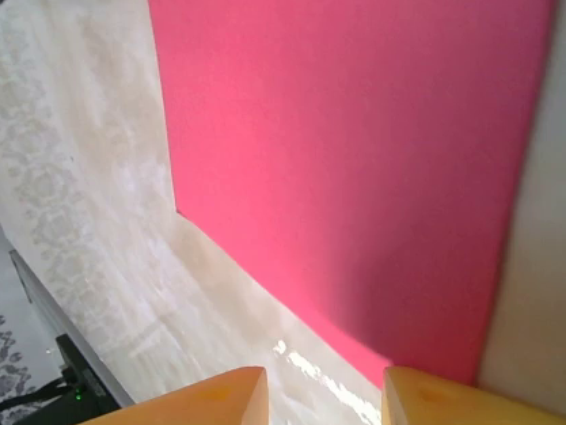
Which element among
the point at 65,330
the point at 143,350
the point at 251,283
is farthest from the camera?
the point at 65,330

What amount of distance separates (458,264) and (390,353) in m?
0.029

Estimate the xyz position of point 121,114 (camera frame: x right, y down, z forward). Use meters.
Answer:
(-0.049, -0.030, 0.165)

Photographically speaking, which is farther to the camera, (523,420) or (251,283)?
(251,283)

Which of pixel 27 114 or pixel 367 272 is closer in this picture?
pixel 367 272

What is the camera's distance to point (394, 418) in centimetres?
8.0

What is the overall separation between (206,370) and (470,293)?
13.6 centimetres

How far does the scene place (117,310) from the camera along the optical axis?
28.0 centimetres

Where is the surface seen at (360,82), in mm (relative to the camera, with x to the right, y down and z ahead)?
(11, -19, 78)

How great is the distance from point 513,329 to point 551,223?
0.72 inches

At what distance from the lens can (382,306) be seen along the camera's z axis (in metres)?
0.094

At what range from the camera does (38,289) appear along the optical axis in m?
0.561

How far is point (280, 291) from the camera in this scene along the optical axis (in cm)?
12.3

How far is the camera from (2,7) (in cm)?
23.7

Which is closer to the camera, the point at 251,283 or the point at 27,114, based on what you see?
the point at 251,283

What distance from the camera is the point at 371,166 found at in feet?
0.271

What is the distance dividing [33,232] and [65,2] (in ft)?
0.984

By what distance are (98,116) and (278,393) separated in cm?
10.9

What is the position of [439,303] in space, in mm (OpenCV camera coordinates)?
(24, 14, 82)

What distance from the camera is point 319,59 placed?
0.083 metres

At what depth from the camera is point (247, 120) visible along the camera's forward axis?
0.352 ft

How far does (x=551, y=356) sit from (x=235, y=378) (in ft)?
0.152

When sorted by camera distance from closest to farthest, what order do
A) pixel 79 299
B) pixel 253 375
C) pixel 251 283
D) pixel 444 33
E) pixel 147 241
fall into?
pixel 444 33, pixel 253 375, pixel 251 283, pixel 147 241, pixel 79 299
